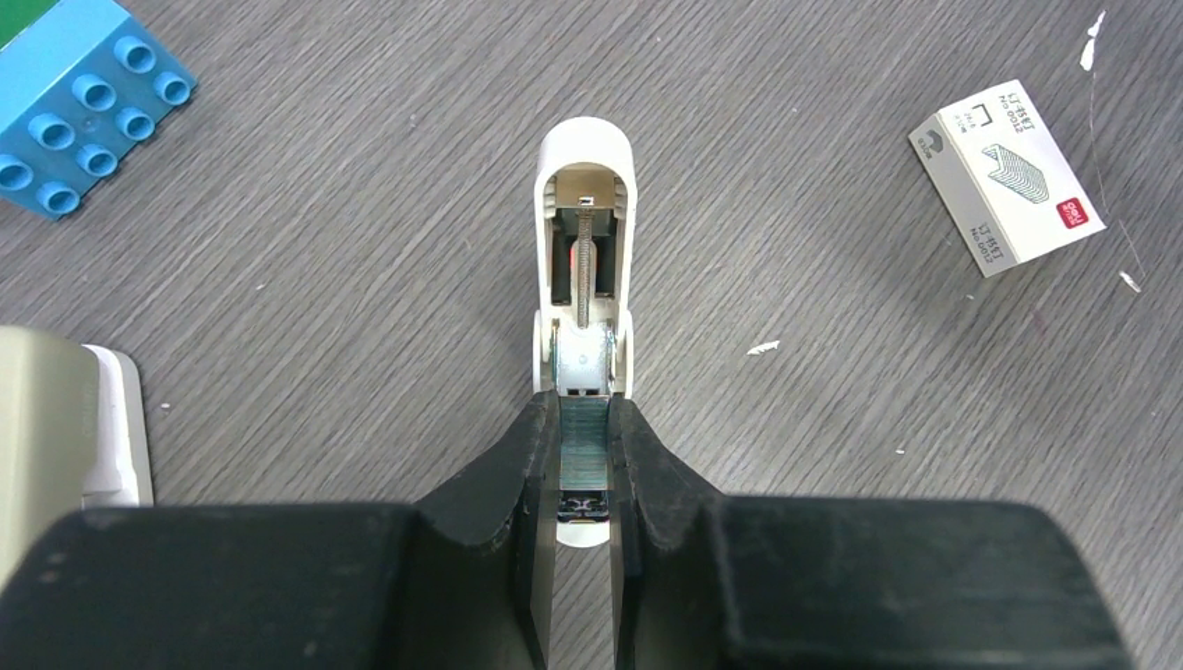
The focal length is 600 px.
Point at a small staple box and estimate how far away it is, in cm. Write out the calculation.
Pixel: (1007, 187)
Endpoints: (962, 101), (1045, 253)
Size in the image = √((1045 - 962)² + (253 - 101)²) = 173 px
Actual size ≈ 5.3 cm
Depth = focal length · actual size / size in the image = 600 · 5.3 / 173 = 18.4 cm
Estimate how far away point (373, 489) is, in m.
0.17
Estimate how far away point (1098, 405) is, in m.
0.19
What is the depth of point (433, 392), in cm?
18.1
